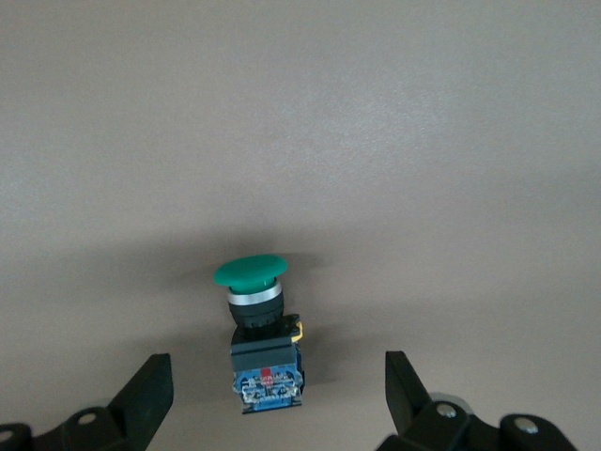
TCP lateral offset to the round green cap seen at <249, 274> - 1.7cm left
the round green cap seen at <249, 274> depth from viewpoint - 19.2cm
